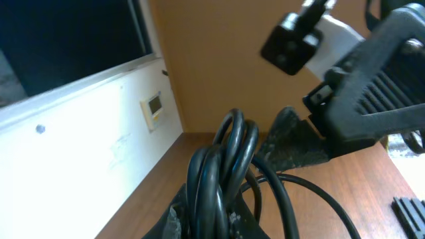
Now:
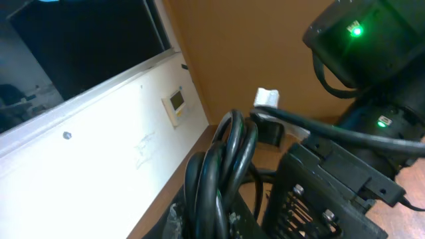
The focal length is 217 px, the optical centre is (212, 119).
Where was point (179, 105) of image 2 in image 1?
[157, 110]
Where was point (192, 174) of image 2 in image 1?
on the gripper
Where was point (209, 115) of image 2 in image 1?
[184, 123]
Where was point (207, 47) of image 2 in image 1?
[189, 57]
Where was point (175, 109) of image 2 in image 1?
[152, 113]
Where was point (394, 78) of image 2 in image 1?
moved
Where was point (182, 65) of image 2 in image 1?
[163, 71]
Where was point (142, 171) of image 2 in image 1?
[114, 173]
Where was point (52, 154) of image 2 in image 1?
[21, 147]
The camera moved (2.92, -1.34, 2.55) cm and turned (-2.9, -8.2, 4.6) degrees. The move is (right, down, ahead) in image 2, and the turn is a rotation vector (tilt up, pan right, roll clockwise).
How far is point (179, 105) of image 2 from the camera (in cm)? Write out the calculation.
Same point in image 1: (157, 110)
Lens distortion: small
With the camera's turn undone = (157, 110) rotated by (2.9, 8.2, -4.6) degrees = (188, 102)
Parallax in x = 188 - 179 = 9 px, too small to triangulate
Depth by eye ≈ 86.1 cm
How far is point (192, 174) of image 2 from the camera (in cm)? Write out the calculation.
Same point in image 1: it moves with the camera, so can't triangulate
Depth by eye ≈ 8.0 cm
